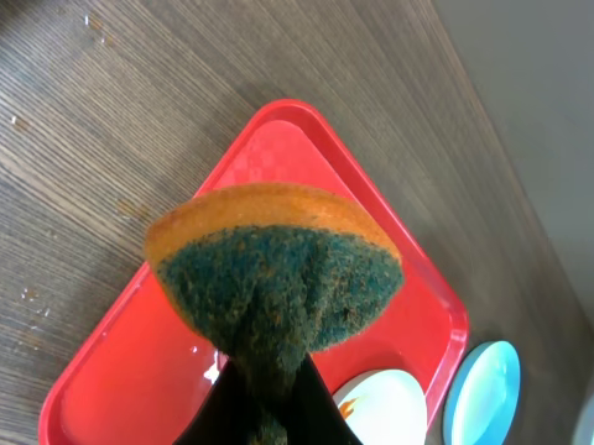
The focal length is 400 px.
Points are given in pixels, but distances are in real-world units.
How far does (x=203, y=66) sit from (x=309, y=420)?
0.26m

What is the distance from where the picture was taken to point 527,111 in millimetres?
476

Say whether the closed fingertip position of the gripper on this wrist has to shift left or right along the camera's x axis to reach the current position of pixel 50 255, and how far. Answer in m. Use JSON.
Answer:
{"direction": "left", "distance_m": 0.136}

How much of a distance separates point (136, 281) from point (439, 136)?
353 millimetres

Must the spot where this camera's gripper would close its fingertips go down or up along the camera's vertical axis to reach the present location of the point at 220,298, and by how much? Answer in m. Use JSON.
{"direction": "up", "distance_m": 0.019}

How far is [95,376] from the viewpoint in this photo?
0.24 metres

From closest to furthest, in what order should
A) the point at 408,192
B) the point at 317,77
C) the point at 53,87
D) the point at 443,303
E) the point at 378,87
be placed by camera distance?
the point at 53,87
the point at 317,77
the point at 378,87
the point at 408,192
the point at 443,303

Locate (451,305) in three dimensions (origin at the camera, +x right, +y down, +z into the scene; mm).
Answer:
(182, 99, 488)

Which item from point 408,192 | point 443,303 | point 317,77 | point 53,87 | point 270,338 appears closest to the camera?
point 270,338

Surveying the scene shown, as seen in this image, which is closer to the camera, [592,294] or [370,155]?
[370,155]

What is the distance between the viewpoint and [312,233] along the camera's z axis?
79 mm

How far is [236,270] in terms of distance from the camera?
76 mm

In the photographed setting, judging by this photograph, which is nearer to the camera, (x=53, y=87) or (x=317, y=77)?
(x=53, y=87)

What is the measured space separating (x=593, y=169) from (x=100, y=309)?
552mm

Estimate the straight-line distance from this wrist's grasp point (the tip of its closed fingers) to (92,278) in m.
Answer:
0.19

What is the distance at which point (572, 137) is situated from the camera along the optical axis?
476 mm

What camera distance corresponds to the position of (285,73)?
1.033 feet

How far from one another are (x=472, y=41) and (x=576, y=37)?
0.300 feet

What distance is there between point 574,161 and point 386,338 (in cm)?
31.9

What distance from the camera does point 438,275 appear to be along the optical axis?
45.0 centimetres

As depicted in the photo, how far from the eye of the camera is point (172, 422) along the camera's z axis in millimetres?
282

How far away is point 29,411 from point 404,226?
1.111 feet

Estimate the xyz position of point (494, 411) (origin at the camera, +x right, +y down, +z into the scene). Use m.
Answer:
(0.288, 0.277, 0.602)

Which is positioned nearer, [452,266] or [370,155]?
[370,155]

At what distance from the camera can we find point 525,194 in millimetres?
599

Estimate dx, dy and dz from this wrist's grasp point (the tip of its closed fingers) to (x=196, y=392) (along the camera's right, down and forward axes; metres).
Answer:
(-0.068, 0.092, 0.197)

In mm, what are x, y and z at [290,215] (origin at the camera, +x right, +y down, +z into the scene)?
(-1, -1, 79)
